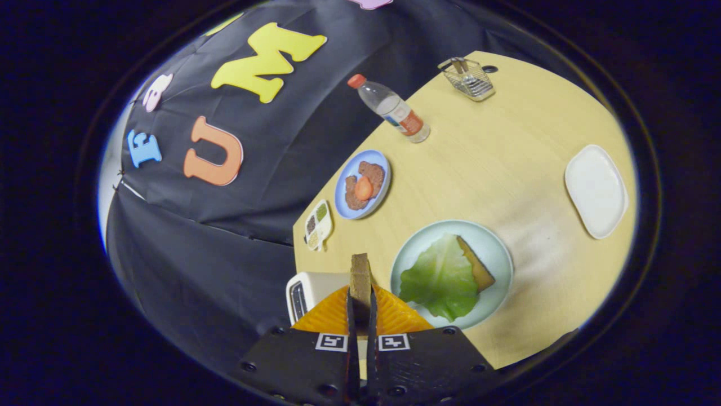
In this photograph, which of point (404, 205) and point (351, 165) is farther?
point (351, 165)

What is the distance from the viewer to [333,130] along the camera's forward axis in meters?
0.635

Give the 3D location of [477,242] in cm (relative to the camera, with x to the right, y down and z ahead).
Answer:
(17.1, 6.4, 23.5)

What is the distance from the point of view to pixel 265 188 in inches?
28.82

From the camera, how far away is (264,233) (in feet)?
3.049

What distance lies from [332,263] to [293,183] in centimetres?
46.6

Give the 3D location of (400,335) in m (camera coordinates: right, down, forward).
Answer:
(0.017, 0.072, 0.065)

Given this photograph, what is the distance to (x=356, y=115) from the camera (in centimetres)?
60.9

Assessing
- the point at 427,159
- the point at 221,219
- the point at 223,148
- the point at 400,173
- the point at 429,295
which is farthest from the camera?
the point at 221,219

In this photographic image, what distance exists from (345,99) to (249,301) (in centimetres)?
119.4

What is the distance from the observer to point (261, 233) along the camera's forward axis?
0.923 m

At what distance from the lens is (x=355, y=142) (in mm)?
697

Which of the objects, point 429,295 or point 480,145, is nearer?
point 429,295

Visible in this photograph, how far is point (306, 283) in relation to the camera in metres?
0.248

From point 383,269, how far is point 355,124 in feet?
1.934

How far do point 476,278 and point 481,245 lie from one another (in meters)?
0.058

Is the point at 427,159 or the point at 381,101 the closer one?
the point at 381,101

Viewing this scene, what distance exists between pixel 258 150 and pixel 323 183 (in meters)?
0.343

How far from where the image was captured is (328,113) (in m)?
0.574

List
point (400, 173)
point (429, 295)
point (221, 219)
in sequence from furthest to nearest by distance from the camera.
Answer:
1. point (221, 219)
2. point (400, 173)
3. point (429, 295)

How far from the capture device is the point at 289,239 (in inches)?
40.54

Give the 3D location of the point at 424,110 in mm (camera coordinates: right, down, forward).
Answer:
(167, -309, 425)

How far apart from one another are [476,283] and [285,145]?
75.0 cm
